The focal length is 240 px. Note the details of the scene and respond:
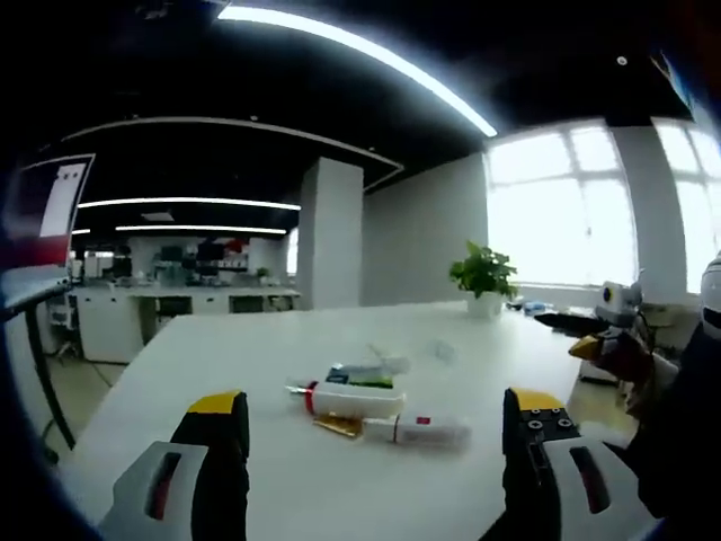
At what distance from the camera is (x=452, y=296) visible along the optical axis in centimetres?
290.4

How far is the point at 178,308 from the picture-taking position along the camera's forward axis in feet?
7.21

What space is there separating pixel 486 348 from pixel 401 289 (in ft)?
9.92

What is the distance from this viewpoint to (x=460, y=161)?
2.71 meters

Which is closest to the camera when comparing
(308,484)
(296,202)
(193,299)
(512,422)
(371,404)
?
(512,422)

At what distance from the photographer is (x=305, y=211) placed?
314.7 centimetres

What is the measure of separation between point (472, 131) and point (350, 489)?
11.260 feet

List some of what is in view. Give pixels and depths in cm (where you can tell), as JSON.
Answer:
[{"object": "red ring", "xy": [309, 397]}, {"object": "gold sachet", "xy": [336, 424], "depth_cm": 26.5}, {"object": "potted plant", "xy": [484, 271], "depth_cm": 104.5}, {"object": "red label", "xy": [421, 422], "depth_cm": 23.1}, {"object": "green tube", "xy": [358, 374], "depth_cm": 42.7}, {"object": "white table", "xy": [203, 372], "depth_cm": 35.8}]

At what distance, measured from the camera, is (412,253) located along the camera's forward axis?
3.42 meters

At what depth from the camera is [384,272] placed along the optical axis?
12.763 feet

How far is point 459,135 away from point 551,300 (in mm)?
2358

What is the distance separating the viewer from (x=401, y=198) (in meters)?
3.58

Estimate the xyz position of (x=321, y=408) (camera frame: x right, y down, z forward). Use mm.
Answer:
(-66, 161, 276)

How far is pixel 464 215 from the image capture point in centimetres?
273.0

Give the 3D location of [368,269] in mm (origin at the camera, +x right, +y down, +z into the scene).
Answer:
(-59, -257, 4229)

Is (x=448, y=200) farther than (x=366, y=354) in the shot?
Yes

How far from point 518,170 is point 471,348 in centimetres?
252.9

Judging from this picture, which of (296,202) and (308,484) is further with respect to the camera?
(296,202)
